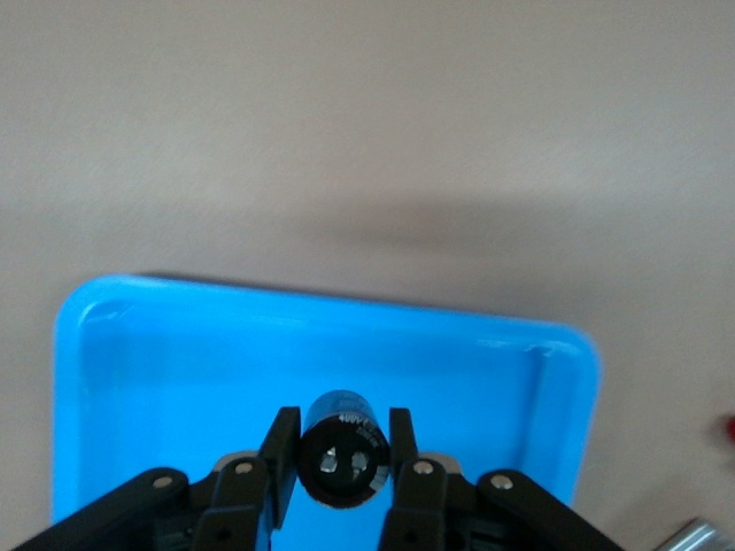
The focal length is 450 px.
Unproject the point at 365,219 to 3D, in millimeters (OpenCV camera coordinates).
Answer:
(-3, -39, 286)

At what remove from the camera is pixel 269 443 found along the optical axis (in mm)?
133

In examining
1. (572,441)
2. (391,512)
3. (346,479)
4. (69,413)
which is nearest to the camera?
(391,512)

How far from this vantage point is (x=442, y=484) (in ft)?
0.365

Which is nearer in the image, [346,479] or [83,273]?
[346,479]

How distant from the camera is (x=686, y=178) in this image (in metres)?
0.302

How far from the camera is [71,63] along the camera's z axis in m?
0.255

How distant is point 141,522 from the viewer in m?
0.098

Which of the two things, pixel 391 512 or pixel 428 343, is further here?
pixel 428 343

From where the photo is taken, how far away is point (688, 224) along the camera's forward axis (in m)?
0.307

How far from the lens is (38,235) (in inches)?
10.60

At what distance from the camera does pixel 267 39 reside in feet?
0.861

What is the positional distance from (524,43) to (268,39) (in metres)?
0.158

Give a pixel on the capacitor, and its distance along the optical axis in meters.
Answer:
(340, 445), 0.141 meters

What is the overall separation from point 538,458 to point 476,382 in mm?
70

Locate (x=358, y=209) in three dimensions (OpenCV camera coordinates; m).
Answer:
(-0.008, -0.045, 0.284)

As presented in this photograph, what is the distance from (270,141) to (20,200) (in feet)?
0.504

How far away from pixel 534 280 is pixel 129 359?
0.273 meters
